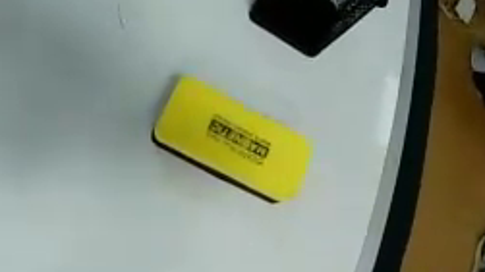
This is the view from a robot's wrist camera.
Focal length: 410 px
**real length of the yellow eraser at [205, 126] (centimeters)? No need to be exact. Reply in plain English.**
Measured along its longest side, the yellow eraser at [205, 126] is about 11cm.

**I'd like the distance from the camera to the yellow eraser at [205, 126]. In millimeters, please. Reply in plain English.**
In this image, the depth of the yellow eraser at [205, 126] is roughly 273mm.

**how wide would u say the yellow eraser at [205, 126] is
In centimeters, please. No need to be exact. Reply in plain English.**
The physical width of the yellow eraser at [205, 126] comes out to 5cm.

